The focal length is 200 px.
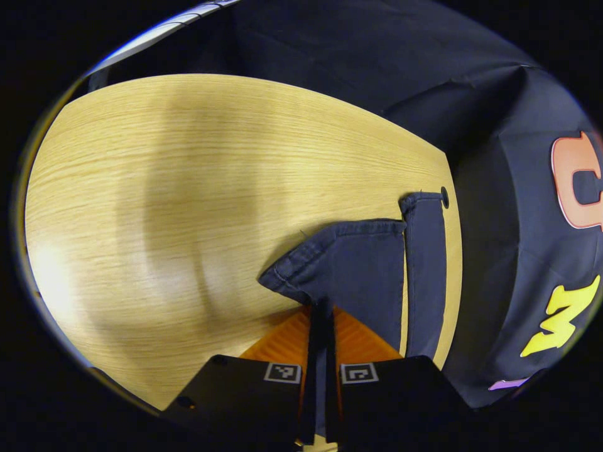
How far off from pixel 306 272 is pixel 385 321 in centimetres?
14.0

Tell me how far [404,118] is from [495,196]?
0.416 meters

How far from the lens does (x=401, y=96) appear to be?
0.451 metres

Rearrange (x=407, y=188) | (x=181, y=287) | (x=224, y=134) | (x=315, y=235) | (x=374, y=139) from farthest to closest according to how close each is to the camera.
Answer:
(x=407, y=188) > (x=374, y=139) > (x=315, y=235) > (x=224, y=134) > (x=181, y=287)

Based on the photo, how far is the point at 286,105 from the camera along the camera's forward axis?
0.493 ft

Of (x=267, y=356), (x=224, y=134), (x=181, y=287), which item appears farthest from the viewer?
(x=224, y=134)

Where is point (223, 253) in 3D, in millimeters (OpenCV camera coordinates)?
(-49, 19, 118)

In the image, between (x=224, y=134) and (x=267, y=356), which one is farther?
(x=224, y=134)

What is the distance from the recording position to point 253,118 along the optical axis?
0.132 meters

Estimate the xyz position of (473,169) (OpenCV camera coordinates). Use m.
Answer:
(0.486, -0.191, 0.398)

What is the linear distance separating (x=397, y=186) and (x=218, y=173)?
0.219 meters

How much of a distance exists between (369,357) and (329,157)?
0.175m

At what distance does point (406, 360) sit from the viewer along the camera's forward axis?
0.058 m

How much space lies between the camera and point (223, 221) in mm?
119

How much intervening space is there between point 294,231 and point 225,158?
7.7cm

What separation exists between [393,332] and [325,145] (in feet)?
0.863

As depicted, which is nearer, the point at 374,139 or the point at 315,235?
the point at 315,235

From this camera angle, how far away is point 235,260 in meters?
0.121

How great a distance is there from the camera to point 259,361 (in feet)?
0.217

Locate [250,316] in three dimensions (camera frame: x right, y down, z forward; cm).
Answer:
(-3.7, 6.9, 12.2)

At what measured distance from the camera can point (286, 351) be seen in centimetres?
8.3

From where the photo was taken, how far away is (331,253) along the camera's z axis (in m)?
0.162

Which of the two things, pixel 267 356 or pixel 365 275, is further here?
pixel 365 275
